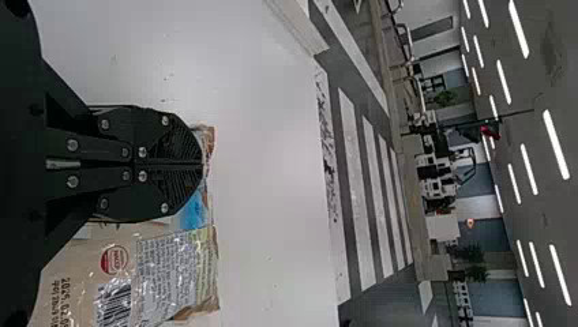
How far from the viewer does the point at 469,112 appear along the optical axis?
14.207 meters

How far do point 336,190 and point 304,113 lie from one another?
7.542ft

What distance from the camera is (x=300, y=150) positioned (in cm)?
53.2

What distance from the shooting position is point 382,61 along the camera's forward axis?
271.29 inches

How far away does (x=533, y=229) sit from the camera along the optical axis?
26.064 feet

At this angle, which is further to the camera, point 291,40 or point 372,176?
point 372,176

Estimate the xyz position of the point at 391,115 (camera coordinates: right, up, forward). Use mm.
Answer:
(2193, 1052, 6605)

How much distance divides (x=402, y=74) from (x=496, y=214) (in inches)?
386.33

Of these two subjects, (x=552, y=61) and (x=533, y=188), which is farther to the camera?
(x=533, y=188)

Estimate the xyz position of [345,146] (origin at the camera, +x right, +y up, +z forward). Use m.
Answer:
(0.583, 0.177, 3.333)

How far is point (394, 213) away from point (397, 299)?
4.764ft

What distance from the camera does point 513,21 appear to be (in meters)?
5.927

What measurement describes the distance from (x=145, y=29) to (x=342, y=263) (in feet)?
8.560

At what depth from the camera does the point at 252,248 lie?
0.363 meters

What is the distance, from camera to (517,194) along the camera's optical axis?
8.965 metres

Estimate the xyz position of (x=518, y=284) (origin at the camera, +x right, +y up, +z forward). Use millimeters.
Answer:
(9443, -5126, 12317)

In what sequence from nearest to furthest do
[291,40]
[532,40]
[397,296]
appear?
1. [291,40]
2. [397,296]
3. [532,40]

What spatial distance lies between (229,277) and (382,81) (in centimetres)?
703.1

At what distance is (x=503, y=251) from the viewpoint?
12777mm

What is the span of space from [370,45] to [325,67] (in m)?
3.461

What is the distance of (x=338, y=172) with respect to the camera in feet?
9.724

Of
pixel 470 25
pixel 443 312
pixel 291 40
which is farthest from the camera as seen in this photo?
pixel 470 25

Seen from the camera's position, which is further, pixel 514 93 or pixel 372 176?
pixel 514 93
